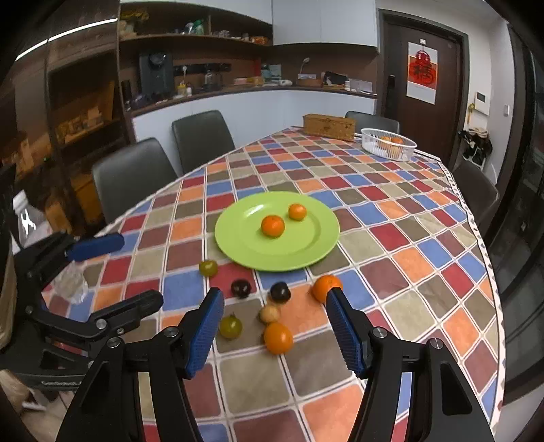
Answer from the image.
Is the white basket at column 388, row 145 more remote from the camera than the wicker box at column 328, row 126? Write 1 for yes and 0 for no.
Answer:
0
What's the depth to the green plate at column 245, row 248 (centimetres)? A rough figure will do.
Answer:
About 34 cm from the camera.
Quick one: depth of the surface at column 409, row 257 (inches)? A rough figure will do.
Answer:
Approximately 13 in.
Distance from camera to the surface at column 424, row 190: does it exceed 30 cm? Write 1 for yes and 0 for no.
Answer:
1
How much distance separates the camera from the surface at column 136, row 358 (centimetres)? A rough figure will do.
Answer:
That's 6 cm.
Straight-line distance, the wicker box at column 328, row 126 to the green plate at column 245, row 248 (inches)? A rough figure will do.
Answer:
roughly 32 in
